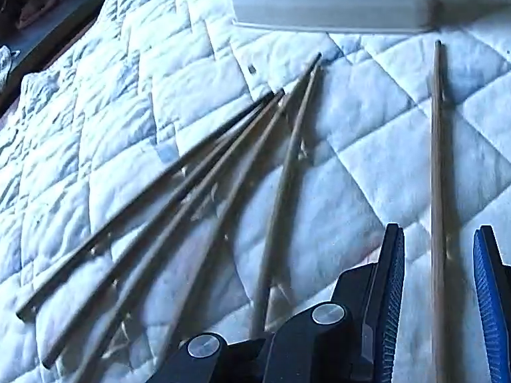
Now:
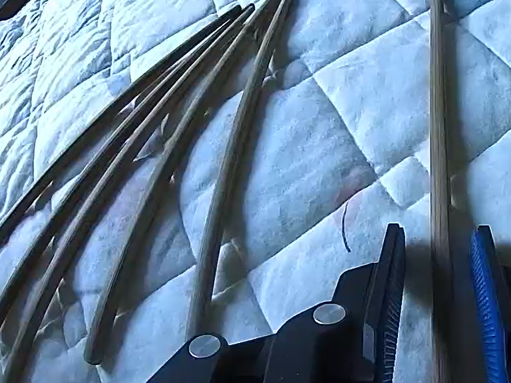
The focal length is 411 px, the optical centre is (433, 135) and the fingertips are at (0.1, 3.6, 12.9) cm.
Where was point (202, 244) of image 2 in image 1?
[256, 287]
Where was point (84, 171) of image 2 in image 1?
[144, 227]
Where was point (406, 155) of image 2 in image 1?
[413, 221]
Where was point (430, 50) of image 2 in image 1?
[431, 134]
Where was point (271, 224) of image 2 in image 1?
[311, 273]
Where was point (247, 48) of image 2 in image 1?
[281, 129]
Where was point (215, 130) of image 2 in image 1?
[261, 198]
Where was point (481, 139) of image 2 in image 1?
[471, 209]
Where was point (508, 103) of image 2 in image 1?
[492, 178]
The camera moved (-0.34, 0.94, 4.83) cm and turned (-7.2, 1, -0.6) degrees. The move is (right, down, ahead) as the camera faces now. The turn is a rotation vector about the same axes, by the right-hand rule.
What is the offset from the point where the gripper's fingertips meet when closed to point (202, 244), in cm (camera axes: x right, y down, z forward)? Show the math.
Same point in image 1: (256, 287)
Lens distortion: too large to triangulate
Depth by eye ~ 12.3 cm
Right of the camera ~ -8.0 cm
Down from the camera ~ 3.8 cm
Offset = (right, down, depth) - fingertips = (-8.0, 3.8, 12.3) - (0.1, 3.6, 12.9) = (-8.1, 0.2, -0.6) cm
If I closed now, would that point be between the fingertips? no
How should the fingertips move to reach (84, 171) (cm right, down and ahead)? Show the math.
Same point in image 1: (144, 227)
Lens distortion: too large to triangulate
Depth by eye ~ 13.8 cm
Right of the camera ~ -16.1 cm
Down from the camera ~ 1.7 cm
Offset = (right, down, depth) - fingertips = (-16.1, 1.7, 13.8) - (0.1, 3.6, 12.9) = (-16.2, -1.9, 0.9) cm
If I closed now, would that point be between the fingertips? no
